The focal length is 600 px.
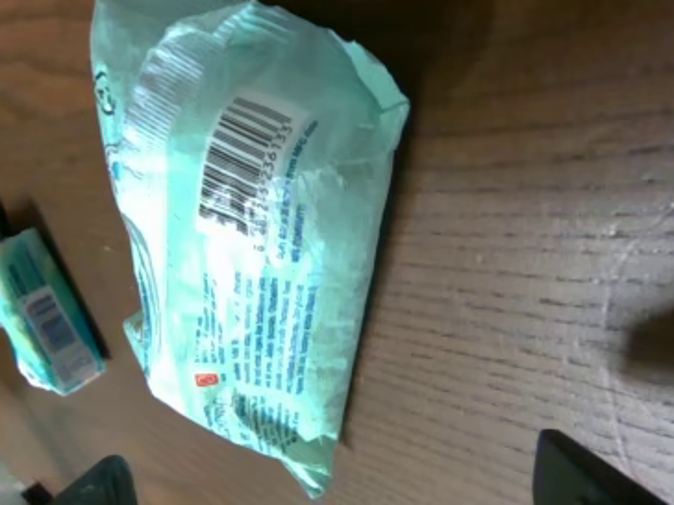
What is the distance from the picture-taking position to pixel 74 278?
271 mm

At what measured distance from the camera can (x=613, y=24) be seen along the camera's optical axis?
0.271ft

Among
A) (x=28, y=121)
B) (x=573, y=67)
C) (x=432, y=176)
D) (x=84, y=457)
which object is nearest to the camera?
(x=573, y=67)

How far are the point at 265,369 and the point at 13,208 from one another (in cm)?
21.7

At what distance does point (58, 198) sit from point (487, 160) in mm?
199

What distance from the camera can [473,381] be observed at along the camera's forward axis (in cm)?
12.8

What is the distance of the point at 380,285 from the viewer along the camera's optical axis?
0.136m

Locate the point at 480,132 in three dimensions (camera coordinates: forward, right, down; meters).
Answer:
(0.103, 0.024, -0.020)

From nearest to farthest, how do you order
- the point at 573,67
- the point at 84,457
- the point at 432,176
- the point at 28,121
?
the point at 573,67, the point at 432,176, the point at 28,121, the point at 84,457

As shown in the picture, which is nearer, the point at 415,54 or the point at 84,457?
the point at 415,54

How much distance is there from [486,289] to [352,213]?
30 millimetres

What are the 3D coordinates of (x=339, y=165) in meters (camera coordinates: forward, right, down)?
(0.101, 0.000, -0.014)

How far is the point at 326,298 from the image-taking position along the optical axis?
0.120 m

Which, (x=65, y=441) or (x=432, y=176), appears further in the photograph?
(x=65, y=441)

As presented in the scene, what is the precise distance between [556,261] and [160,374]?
0.323 feet

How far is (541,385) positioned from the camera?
0.381 feet

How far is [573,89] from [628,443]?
6.3 cm

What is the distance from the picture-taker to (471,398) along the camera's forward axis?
130 mm

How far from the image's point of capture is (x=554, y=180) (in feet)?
0.319

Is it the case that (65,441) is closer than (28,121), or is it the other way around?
(28,121)

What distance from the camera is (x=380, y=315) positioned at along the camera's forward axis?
140 millimetres

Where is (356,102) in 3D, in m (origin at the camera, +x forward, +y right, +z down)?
(0.101, 0.003, -0.025)
